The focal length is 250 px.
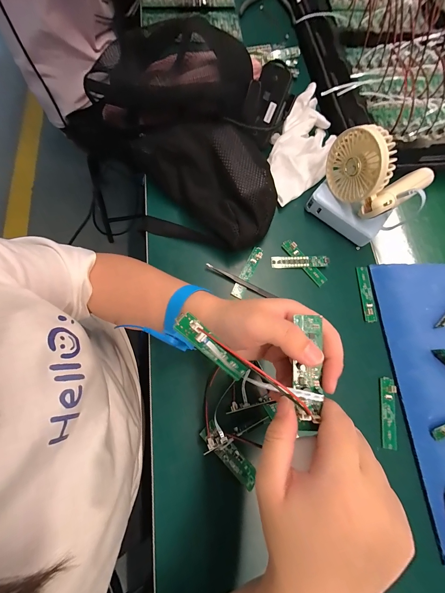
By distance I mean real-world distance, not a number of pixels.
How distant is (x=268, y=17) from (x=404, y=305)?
2.222ft

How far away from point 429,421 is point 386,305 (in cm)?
15.5

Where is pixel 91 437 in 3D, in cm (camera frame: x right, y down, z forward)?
(-12.3, 13.3, 23.1)

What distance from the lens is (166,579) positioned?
0.877 feet

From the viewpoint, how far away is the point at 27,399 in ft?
0.620

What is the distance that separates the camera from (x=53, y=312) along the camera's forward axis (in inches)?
9.04

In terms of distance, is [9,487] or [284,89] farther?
[284,89]

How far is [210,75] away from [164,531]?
0.600 metres

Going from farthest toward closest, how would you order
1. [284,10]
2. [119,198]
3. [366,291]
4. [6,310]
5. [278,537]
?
[119,198], [284,10], [366,291], [6,310], [278,537]

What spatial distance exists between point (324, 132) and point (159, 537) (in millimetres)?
638

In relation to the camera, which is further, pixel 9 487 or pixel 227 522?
pixel 227 522

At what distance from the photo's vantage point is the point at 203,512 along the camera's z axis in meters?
0.291

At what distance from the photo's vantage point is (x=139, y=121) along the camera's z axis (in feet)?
1.269

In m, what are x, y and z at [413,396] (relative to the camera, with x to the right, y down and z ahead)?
(0.250, 0.130, 0.321)

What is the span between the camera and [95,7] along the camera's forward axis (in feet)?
1.669

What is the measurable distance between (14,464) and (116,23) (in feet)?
2.947

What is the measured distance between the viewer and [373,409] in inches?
12.55

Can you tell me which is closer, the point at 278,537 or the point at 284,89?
the point at 278,537

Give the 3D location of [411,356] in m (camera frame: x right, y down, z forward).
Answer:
(0.259, 0.082, 0.338)

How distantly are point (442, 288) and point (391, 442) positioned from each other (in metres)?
0.233

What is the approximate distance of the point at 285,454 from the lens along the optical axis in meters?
0.160

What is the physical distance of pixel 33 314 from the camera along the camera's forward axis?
21.2 centimetres

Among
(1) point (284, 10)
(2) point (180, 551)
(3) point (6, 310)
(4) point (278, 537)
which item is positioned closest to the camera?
(4) point (278, 537)
